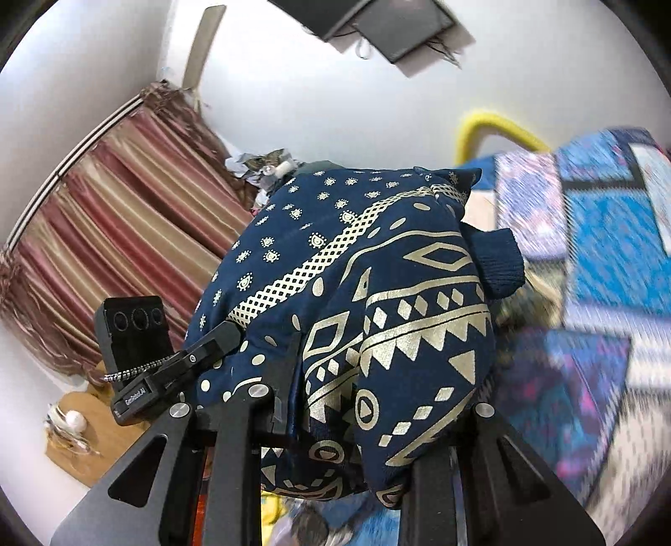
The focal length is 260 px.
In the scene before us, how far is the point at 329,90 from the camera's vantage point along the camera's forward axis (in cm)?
117.0

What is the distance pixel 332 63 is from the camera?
1.013 m

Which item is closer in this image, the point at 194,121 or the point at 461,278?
the point at 461,278

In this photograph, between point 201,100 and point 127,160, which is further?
point 201,100

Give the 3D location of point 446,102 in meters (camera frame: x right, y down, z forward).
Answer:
(0.569, -0.839, 0.933)

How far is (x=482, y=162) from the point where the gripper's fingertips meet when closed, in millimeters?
642

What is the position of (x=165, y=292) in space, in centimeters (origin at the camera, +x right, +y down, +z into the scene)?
(-109.8, 9.7, 150.6)

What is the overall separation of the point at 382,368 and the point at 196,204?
1.935 meters

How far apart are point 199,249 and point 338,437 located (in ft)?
5.960

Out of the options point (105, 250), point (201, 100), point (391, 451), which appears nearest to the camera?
point (391, 451)

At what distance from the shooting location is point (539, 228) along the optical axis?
0.358 metres

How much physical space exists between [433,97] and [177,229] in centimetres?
174.9

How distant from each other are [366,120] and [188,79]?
1415 millimetres

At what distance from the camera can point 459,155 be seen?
3.685ft

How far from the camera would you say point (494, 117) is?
845 millimetres

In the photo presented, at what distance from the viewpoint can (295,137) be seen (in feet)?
5.179

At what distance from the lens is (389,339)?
0.066 m

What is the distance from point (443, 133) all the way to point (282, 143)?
1.119 metres

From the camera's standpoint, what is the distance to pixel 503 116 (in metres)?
0.822

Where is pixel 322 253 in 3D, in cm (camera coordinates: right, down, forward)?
(-0.2, -1.0, 10.4)

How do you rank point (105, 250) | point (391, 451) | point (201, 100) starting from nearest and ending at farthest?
1. point (391, 451)
2. point (105, 250)
3. point (201, 100)

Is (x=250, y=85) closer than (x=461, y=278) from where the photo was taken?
No

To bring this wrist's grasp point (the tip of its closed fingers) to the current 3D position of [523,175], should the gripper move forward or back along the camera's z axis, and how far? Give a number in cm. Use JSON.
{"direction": "forward", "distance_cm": 28.1}

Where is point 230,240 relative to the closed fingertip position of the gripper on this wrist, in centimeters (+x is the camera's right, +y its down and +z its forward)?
(-69.9, -30.6, 162.4)

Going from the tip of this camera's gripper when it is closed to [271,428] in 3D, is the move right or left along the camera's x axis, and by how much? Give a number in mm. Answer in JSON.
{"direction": "left", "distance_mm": 18}

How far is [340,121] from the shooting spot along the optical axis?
1.327 metres

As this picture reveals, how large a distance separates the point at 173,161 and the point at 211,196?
449 mm
